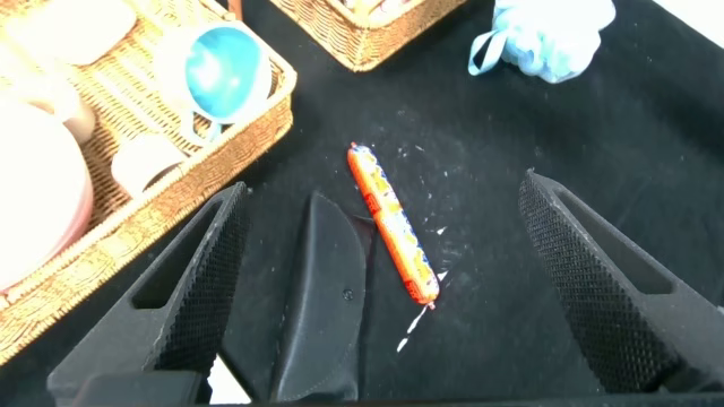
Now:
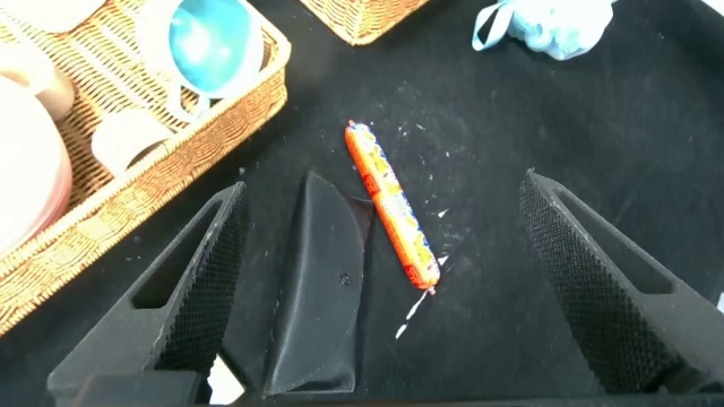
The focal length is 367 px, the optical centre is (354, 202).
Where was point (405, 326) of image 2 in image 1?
[406, 339]
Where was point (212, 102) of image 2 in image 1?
[223, 127]
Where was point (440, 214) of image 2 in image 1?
[439, 231]
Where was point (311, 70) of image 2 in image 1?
[315, 96]
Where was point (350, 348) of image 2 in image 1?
[352, 361]
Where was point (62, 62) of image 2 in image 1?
[85, 91]
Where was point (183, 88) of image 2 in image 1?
[195, 114]
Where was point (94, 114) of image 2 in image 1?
[113, 139]
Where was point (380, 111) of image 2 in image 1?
[381, 134]
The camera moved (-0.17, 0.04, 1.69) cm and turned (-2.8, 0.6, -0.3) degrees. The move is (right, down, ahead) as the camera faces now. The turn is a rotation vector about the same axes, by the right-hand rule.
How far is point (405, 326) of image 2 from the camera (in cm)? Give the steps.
Same point in image 1: (406, 339)
Lens distortion: small
Without the rotation = (406, 339) rotated by (2.8, -0.6, 0.3) degrees = (401, 319)
Parallax in y = 319 - 326 = -7 px, too small to triangulate
Depth ≈ 30.9 cm
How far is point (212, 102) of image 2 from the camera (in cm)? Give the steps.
Same point in image 1: (223, 127)
Lens distortion: small
Without the rotation = (223, 127) rotated by (2.8, -0.6, 0.3) degrees = (218, 107)
Parallax in x = 218 - 212 = 6 px, too small to triangulate
Depth ≈ 29.0 cm
